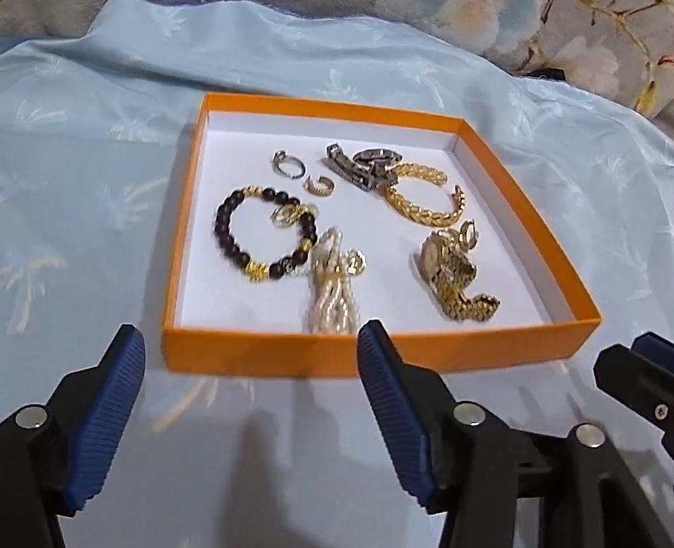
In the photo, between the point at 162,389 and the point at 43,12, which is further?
the point at 43,12

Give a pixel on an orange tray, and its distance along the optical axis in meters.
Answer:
[320, 356], 0.165 meters

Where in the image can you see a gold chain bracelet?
(424, 198)

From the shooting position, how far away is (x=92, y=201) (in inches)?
8.65

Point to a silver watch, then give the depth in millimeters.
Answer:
(363, 165), 281 millimeters

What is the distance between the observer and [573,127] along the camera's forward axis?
1.293 ft

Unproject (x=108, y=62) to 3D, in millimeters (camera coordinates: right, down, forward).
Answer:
(-186, -174, 296)

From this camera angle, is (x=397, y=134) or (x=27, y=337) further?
(x=397, y=134)

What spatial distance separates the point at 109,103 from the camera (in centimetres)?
28.8

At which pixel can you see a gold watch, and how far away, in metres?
(452, 276), 0.226 metres

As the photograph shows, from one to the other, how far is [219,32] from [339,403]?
31.6cm

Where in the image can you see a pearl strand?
(331, 301)

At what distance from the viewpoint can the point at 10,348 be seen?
0.14 meters

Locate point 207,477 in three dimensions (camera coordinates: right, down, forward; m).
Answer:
(-0.042, 0.073, 0.138)

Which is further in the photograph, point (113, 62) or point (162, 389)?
point (113, 62)

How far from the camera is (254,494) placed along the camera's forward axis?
138 mm

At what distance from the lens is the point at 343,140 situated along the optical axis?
1.048 ft

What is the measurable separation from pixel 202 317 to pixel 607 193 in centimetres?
36.0

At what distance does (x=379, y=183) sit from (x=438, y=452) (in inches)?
8.82

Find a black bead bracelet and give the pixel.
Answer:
(249, 244)

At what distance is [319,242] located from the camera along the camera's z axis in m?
0.23

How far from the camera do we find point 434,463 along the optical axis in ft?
0.24

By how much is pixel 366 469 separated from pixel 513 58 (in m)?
0.50
